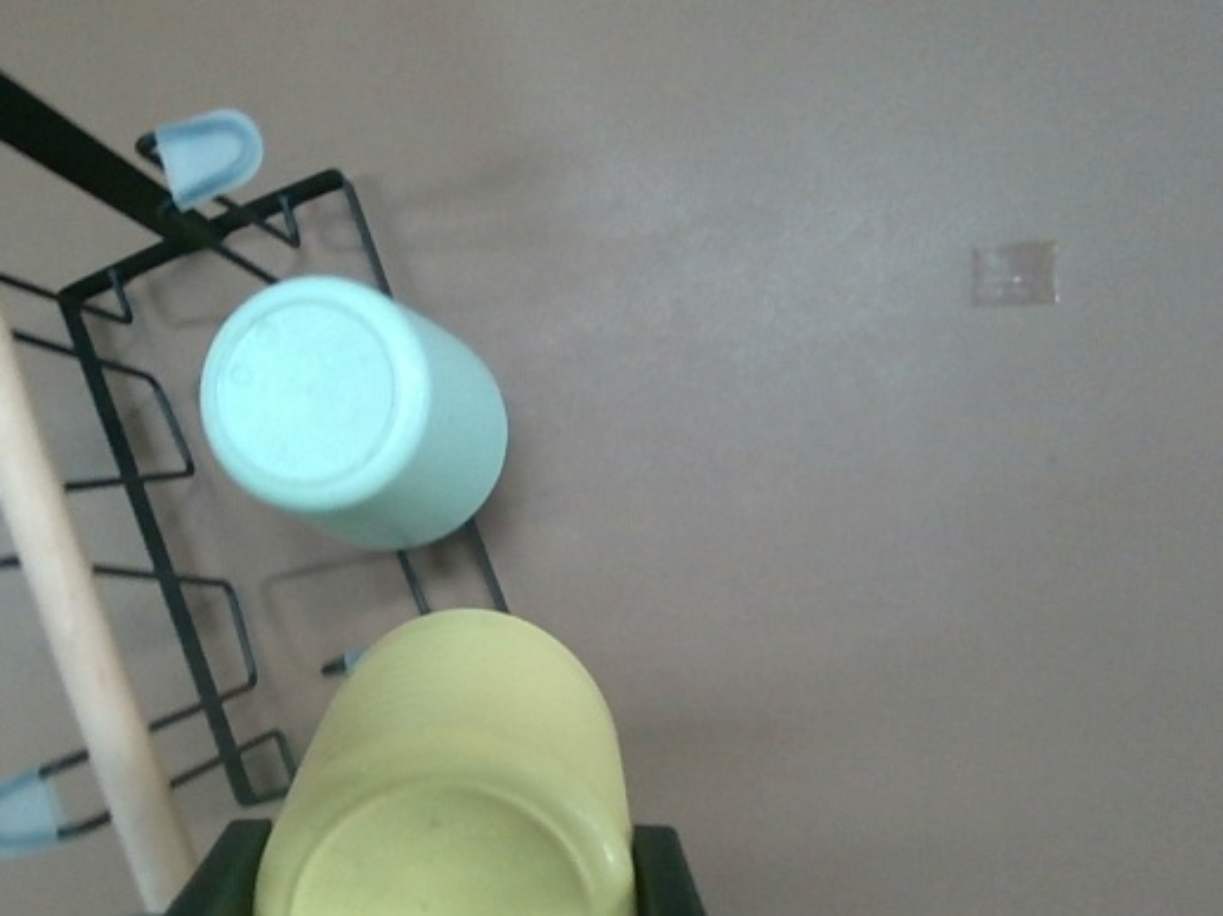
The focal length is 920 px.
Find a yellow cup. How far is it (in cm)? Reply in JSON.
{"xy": [447, 879], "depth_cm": 12.9}
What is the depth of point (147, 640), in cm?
38.5
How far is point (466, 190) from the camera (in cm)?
36.1
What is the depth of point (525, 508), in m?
0.363
